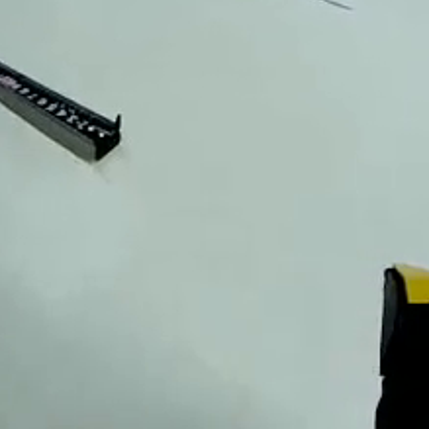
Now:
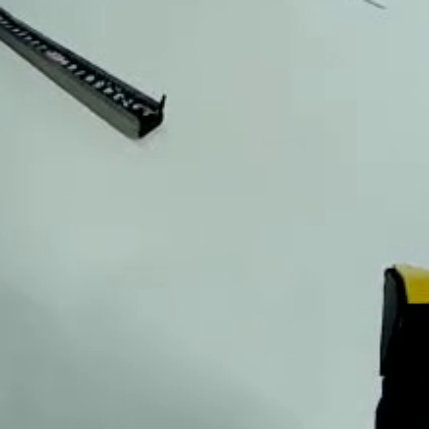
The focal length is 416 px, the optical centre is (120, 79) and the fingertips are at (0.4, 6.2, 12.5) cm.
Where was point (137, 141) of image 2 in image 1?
[94, 164]
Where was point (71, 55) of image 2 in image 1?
[23, 79]
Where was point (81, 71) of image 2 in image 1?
[33, 94]
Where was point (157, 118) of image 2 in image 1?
[114, 139]
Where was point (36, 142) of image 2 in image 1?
out of view
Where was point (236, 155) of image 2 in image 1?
[200, 171]
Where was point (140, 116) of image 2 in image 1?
[95, 138]
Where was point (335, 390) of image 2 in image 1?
[335, 387]
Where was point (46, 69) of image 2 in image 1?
out of view
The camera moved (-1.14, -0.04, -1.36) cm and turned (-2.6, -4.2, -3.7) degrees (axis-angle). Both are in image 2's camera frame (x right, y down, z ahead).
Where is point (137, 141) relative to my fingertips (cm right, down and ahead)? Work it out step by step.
Match in image 1: (94, 164)
Lens distortion: small
With the camera's turn undone = (94, 164) rotated by (2.6, 4.2, 3.7) degrees = (120, 143)
Disparity in x = 120 − 137 = -17 px
Pixels from centre = 120 − 120 = 0 px
Depth = (focal length × move right − pixels from centre × move ahead) ÷ disparity = (416 × (-1.14) − 0 × (-1.36)) ÷ (-17) = (-474.24 − 0) ÷ (-17) = -474.24 ÷ (-17) = 27.9 cm
Right of the camera = (x − centre x) × depth ÷ focal length = (137 − 120) × 27.9 ÷ 416 = 1.1 cm
Down from the camera = (y − centre y) × depth ÷ focal length = (141 − 79) × 27.9 ÷ 416 = 4.2 cm
Offset = (right, down, depth) − fingertips = (1.1, 4.2, 27.9) − (0.4, 6.2, 12.5) = (0.7, -2.0, 15.4) cm
If I closed now, would that point be between the fingertips? no
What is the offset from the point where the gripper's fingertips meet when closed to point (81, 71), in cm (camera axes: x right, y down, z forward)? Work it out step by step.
Match in image 1: (33, 94)
Lens distortion: small
With the camera's turn undone = (33, 94) rotated by (2.6, 4.2, 3.7) degrees = (64, 70)
Disparity in x = 64 − 81 = -17 px
Pixels from centre = 64 − 120 = -56 px
Depth = (focal length × move right − pixels from centre × move ahead) ÷ disparity = (416 × (-1.14) − (-56) × (-1.36)) ÷ (-17) = (-474.24 − 76.16) ÷ (-17) = -550.4 ÷ (-17) = 32.4 cm
Right of the camera = (x − centre x) × depth ÷ focal length = (81 − 120) × 32.4 ÷ 416 = -3.0 cm
Down from the camera = (y − centre y) × depth ÷ focal length = (71 − 79) × 32.4 ÷ 416 = -0.6 cm
Offset = (right, down, depth) − fingertips = (-3.0, -0.6, 32.4) − (0.4, 6.2, 12.5) = (-3.4, -6.8, 19.9) cm
If I closed now, would that point be between the fingertips? no
